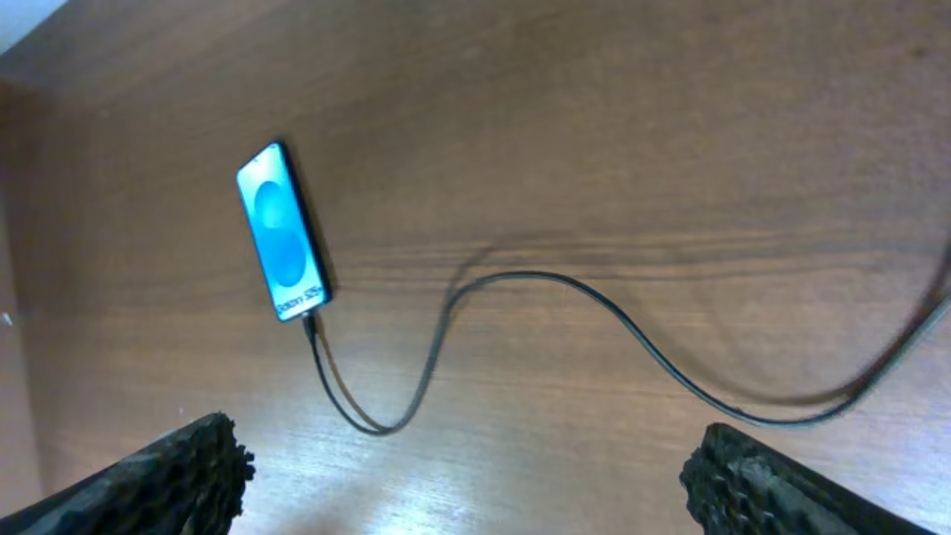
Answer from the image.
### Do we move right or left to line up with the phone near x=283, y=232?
Left

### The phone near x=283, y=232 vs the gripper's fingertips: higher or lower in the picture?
Higher

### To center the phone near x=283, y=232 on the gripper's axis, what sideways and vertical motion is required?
7.0 in to the left, 3.4 in down

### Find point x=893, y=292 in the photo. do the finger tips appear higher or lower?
Lower

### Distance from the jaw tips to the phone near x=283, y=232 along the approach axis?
13.7 in

